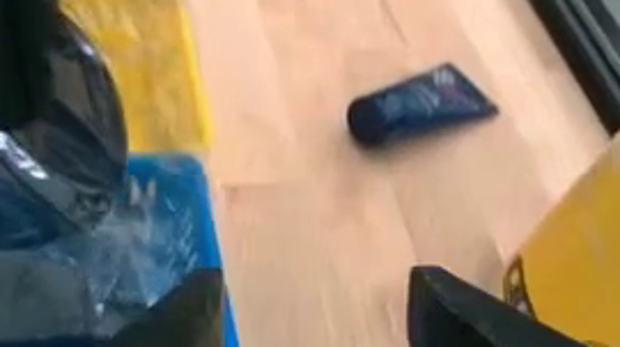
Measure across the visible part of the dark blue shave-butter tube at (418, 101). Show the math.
Physical span ≈ 3.3 cm
Opposite edges: (412, 78), (426, 131)
Span in pixels = √((426 - 412)² + (131 - 78)²) = 55 px
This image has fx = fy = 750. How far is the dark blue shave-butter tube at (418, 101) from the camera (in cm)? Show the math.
Distance from the camera = focal length · physical span / span in pixels = 750 · 3.3 / 55 = 45.0 cm
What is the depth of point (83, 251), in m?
0.266
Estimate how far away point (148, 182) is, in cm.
30.8
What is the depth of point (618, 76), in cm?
47.8
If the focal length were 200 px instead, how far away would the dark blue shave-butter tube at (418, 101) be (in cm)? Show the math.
Distance from the camera = focal length · physical span / span in pixels = 200 · 3.3 / 55 = 12.0 cm
